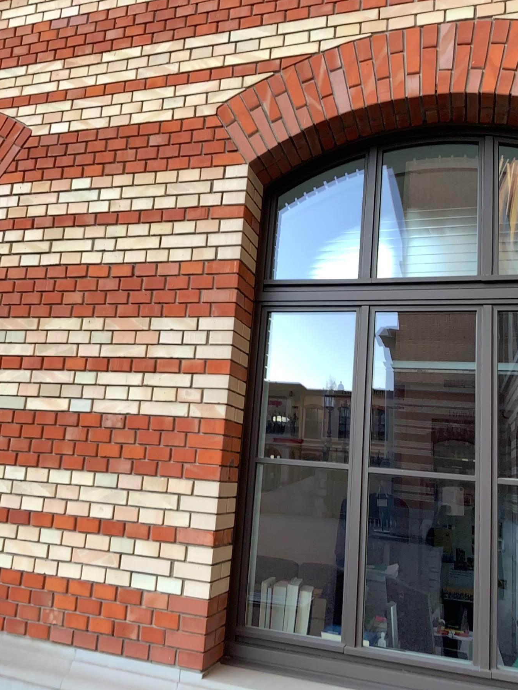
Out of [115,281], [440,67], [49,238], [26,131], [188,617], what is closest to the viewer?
[188,617]

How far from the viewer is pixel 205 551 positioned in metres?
2.77

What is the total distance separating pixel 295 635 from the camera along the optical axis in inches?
120

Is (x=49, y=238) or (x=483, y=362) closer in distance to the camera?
(x=483, y=362)

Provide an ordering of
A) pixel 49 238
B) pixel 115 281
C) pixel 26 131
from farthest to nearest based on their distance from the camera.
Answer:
pixel 26 131, pixel 49 238, pixel 115 281

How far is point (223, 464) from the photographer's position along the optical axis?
9.23ft

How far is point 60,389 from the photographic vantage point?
3132 mm

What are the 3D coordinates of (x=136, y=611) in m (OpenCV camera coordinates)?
(-0.55, 1.19, 2.75)

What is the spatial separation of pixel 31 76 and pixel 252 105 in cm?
148

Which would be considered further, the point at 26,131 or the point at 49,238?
the point at 26,131

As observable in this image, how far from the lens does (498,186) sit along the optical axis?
2949mm

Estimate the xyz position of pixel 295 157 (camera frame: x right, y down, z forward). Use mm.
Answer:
(191, -984, 3227)

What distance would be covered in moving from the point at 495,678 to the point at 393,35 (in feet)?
9.54

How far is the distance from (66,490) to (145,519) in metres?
0.45

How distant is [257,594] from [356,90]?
102 inches

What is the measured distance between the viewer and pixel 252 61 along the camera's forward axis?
3201mm

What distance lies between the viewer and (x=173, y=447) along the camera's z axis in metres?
2.87

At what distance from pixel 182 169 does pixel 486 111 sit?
59.0 inches

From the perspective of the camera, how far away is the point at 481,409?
2725mm

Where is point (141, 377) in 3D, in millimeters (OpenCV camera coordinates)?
(-569, 158, 2994)

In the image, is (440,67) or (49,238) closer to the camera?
(440,67)

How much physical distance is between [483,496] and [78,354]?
6.70 feet

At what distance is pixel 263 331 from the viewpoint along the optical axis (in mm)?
3227
